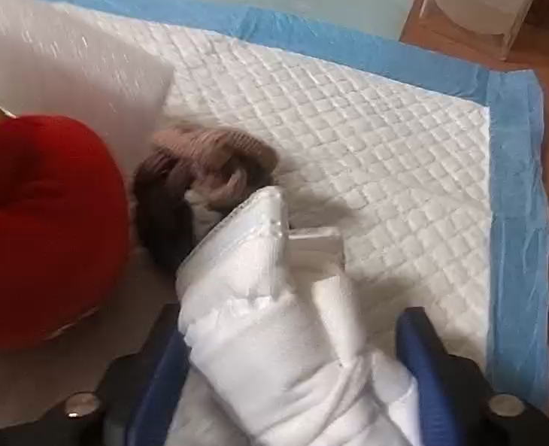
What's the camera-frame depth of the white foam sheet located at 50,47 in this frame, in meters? 0.130m.
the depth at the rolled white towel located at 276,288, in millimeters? 94mm.
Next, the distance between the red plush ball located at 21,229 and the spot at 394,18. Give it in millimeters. 272mm.
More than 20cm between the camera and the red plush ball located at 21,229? No.
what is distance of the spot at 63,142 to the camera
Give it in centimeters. 11.6cm.
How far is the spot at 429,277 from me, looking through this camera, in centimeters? 16.0cm.
